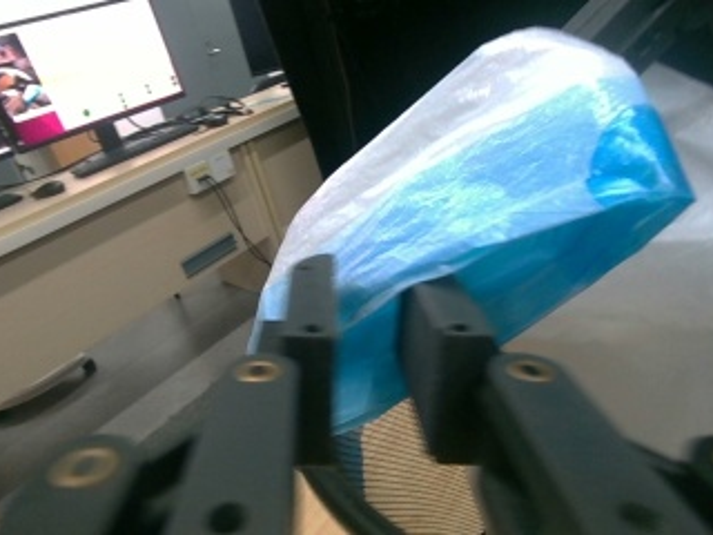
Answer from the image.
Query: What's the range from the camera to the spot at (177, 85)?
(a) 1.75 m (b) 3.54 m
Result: a
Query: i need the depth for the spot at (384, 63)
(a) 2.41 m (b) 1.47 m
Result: b
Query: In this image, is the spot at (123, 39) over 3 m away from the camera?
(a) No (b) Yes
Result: a
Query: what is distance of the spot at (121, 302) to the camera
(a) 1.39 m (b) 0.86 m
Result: a
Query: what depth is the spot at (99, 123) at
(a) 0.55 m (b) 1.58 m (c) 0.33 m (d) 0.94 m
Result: b
